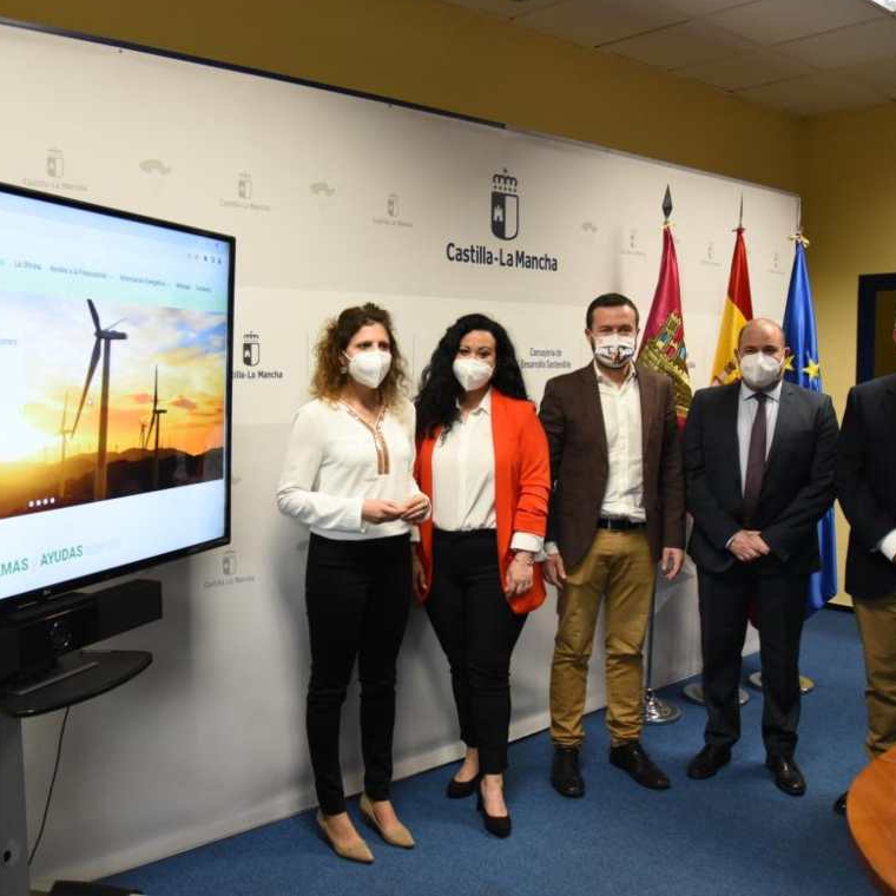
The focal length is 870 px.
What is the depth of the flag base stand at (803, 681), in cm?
425.0
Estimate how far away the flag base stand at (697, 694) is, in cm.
410.5
